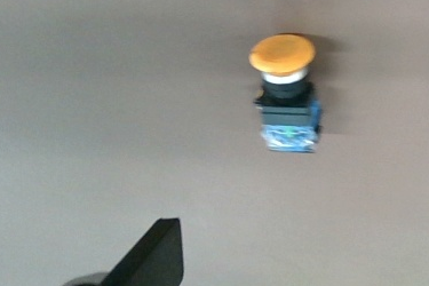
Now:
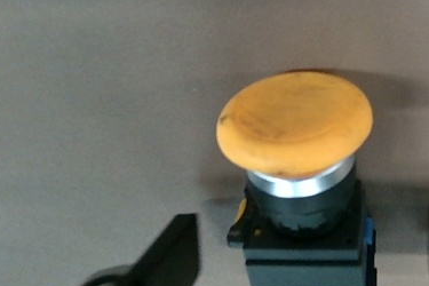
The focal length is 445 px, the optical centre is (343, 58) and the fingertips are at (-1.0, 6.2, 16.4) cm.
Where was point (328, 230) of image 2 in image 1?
[295, 99]
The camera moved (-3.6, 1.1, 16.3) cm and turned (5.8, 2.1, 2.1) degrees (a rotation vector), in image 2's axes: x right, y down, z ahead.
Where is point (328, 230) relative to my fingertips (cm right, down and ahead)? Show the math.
Same point in image 1: (295, 99)
Lens distortion: small
With the camera's turn undone = (295, 99) rotated by (-5.8, -2.1, -2.1) degrees = (280, 147)
Parallax in y = 147 − 230 = -83 px
Pixels from centre = 147 − 58 = 89 px
Depth = (focal length × move down − pixels from centre × move ahead) / parallax = (445 × 1.1 − 89 × 16.3) / (-83) = (489.5 − 1450.7) / (-83) = -961.2 / (-83) = 11.6 cm
Right of the camera = (x − centre x) × depth / focal length = (328 − 343) × 11.6 / 445 = -0.4 cm
Down from the camera = (y − centre y) × depth / focal length = (230 − 58) × 11.6 / 445 = 4.5 cm
From the fingertips = (right, down, depth) − fingertips = (-0.4, 4.5, 11.6) − (-1.0, 6.2, 16.4) = (0.6, -1.7, -4.8) cm
If I closed now, would that point be between the fingertips? no
